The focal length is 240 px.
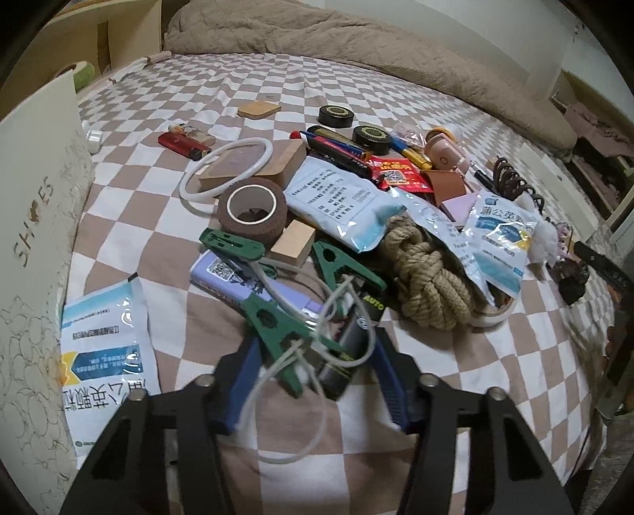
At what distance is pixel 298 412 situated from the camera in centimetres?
10.0

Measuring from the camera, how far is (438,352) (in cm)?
12.9

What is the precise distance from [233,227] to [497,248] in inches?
7.50

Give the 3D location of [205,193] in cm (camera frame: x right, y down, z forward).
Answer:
(-7.5, -5.4, 14.8)

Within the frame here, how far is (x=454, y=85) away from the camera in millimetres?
582

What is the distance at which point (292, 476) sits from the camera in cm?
8.0

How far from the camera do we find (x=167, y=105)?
0.26 meters

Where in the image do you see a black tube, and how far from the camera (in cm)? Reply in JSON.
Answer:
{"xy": [349, 349], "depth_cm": 11.5}

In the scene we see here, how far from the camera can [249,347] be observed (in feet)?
0.32

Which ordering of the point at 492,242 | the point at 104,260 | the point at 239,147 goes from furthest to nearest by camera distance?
the point at 239,147 > the point at 492,242 > the point at 104,260

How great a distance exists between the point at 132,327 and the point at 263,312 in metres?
0.07

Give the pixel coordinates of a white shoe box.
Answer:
(36,222)

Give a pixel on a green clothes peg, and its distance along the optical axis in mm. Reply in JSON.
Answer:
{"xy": [277, 329], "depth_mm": 109}

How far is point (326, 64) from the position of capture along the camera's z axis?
0.52 m

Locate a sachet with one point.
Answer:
(103, 349)

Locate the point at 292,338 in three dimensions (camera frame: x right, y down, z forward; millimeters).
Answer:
(-11, 31, 113)

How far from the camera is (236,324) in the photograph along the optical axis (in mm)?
119

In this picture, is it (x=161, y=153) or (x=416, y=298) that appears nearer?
(x=416, y=298)

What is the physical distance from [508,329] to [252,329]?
7.41 inches

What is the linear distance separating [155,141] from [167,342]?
0.776 feet

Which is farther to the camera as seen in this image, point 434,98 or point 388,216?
point 434,98
